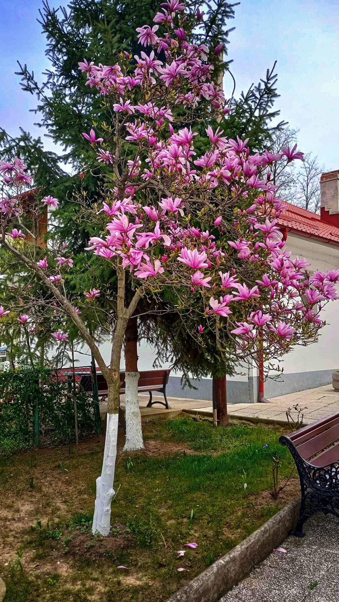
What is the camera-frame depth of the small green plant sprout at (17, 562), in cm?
308.0
